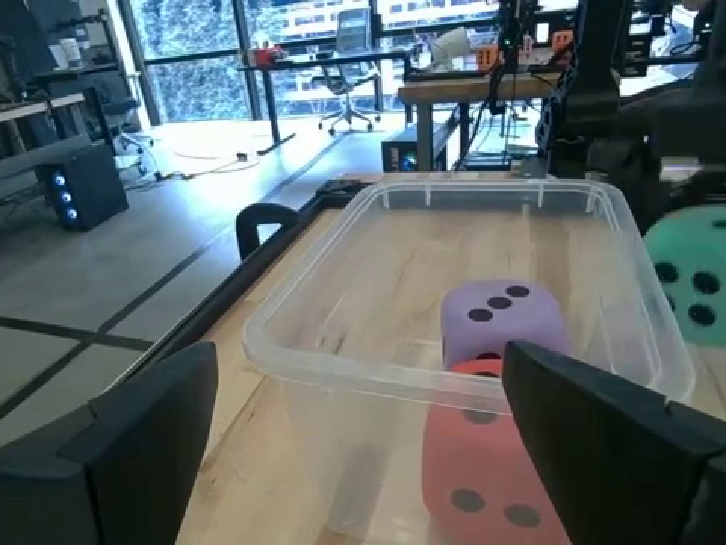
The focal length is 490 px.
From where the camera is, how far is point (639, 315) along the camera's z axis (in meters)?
0.24

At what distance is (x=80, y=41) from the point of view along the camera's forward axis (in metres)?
3.91

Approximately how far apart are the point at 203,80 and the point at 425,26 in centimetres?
242.7

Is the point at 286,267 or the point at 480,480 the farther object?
the point at 286,267

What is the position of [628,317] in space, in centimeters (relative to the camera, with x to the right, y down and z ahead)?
(13.1, 2.2, 25.2)

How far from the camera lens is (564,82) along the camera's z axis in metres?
0.62

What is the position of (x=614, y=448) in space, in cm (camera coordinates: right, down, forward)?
(3.8, 2.7, 7.6)

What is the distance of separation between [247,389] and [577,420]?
14.57 inches

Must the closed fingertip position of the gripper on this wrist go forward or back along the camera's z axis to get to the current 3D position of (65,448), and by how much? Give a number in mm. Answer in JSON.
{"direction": "back", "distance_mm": 53}

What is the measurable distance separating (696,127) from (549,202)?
98 millimetres

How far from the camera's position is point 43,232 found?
3409 mm

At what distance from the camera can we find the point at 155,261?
2804mm

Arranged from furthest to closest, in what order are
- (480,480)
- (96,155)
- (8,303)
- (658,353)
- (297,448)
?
1. (96,155)
2. (8,303)
3. (297,448)
4. (480,480)
5. (658,353)

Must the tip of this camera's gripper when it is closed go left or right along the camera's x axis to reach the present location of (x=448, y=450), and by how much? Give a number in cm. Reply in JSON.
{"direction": "right", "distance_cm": 3.7}

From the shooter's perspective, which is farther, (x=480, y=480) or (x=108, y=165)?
(x=108, y=165)

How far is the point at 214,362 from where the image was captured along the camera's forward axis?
0.334ft

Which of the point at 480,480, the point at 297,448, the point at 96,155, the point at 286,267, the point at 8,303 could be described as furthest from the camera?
the point at 96,155

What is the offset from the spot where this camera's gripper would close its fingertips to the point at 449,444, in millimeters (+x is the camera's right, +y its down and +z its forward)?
(38, 57, 111)

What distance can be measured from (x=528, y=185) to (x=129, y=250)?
10.026 ft

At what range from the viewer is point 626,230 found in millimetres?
302

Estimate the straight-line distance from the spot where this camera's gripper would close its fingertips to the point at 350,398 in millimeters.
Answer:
119

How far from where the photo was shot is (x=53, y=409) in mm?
1688

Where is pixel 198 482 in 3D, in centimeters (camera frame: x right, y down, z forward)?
(-11.6, 14.8, 33.5)

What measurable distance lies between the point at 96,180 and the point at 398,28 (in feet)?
9.60

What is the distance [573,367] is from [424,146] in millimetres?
1926

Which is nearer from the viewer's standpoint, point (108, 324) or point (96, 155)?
point (108, 324)

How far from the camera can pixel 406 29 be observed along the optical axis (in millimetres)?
4456
